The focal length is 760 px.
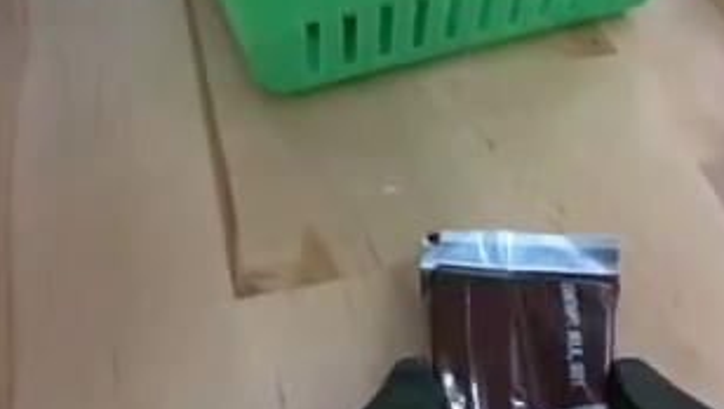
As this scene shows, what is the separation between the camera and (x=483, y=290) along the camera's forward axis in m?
0.126

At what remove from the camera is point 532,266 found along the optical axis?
0.417 ft

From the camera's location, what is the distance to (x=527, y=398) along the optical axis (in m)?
0.113

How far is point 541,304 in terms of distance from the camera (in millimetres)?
123
